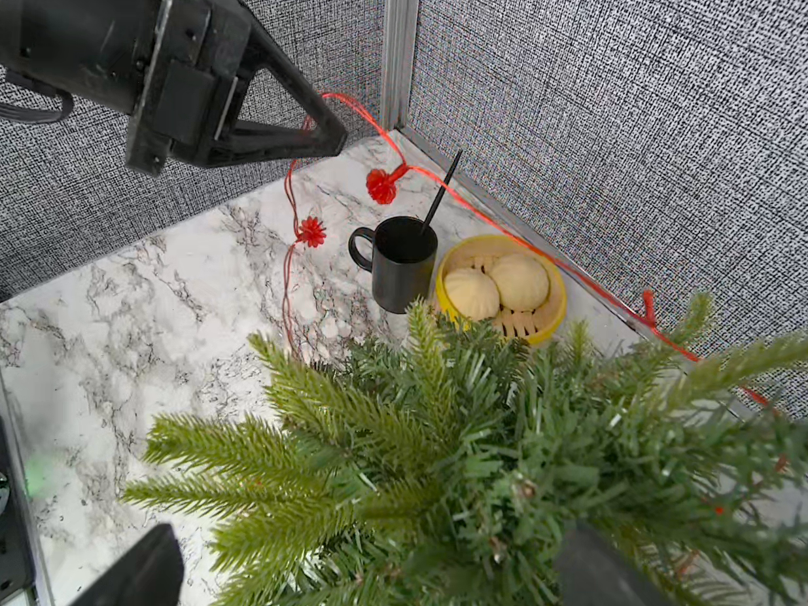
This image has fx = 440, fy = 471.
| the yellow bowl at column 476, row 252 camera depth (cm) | 61.9 |
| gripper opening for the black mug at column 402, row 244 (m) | 0.095 |
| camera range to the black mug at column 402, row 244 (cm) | 59.7 |
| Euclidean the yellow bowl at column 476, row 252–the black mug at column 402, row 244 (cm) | 10.9 |
